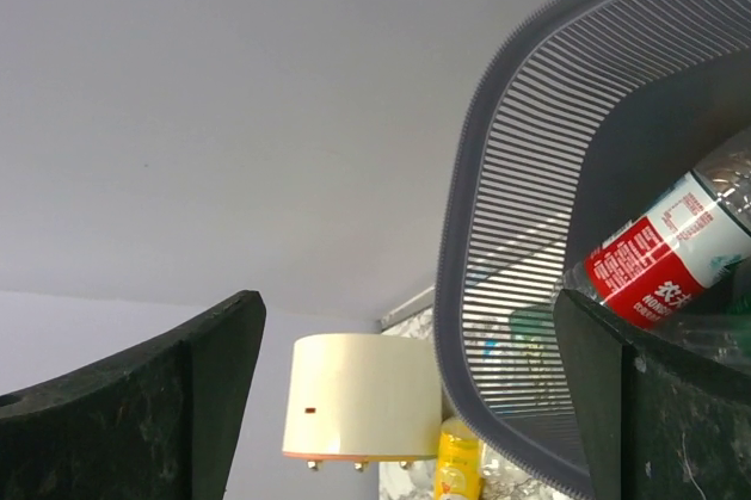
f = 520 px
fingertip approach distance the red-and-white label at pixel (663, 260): 10.0 centimeters
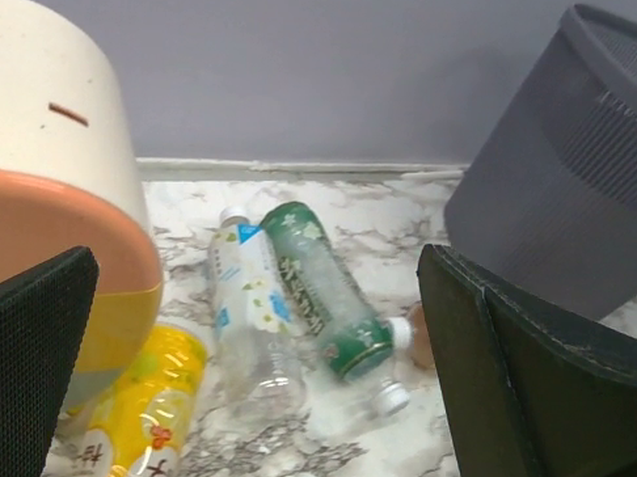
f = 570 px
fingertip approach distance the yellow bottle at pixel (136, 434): 3.0 centimeters
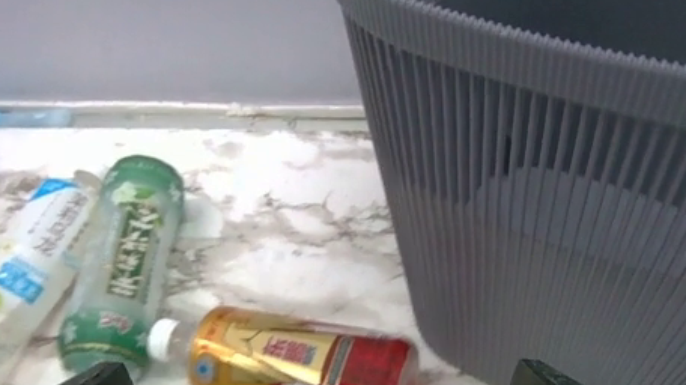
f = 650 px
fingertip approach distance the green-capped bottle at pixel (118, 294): 21.1 centimeters
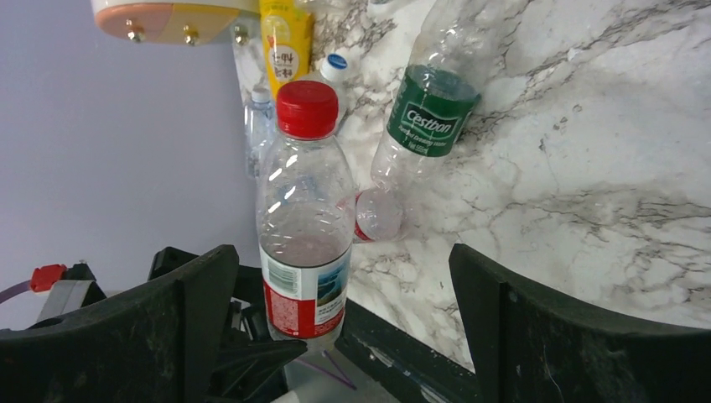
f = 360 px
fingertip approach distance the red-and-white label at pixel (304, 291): 2.8 centimeters
